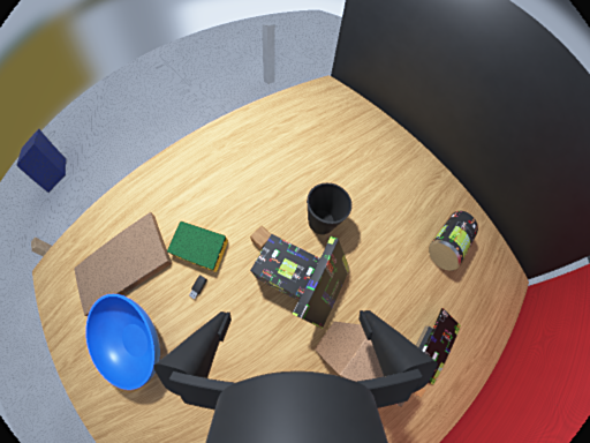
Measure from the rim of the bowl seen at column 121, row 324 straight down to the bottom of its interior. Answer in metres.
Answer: Approx. 0.056m.
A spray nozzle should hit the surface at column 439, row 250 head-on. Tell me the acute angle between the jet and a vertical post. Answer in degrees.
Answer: Approx. 90°.
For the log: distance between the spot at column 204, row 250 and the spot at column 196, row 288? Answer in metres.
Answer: Approx. 0.065m.
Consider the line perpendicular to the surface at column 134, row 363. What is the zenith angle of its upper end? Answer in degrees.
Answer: Approx. 28°.
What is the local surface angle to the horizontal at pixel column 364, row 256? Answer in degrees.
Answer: Approx. 0°.
